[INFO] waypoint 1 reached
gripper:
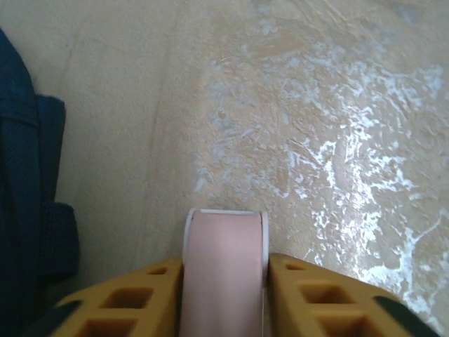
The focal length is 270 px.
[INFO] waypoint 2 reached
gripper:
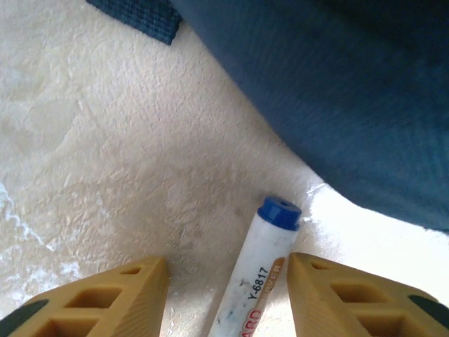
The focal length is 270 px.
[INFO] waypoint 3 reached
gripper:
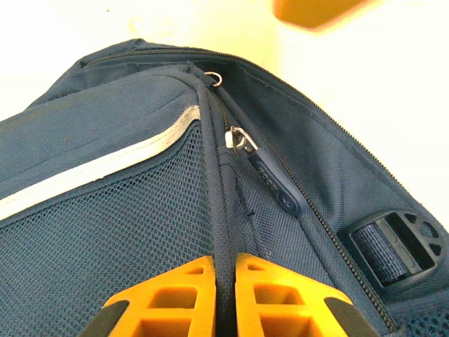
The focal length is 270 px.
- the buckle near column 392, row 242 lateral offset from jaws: 7.5 cm to the right
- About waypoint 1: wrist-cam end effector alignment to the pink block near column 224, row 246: 0.0 cm to the right and 1.5 cm up
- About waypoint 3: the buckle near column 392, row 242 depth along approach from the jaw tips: 2.4 cm
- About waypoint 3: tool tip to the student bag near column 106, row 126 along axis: 6.0 cm
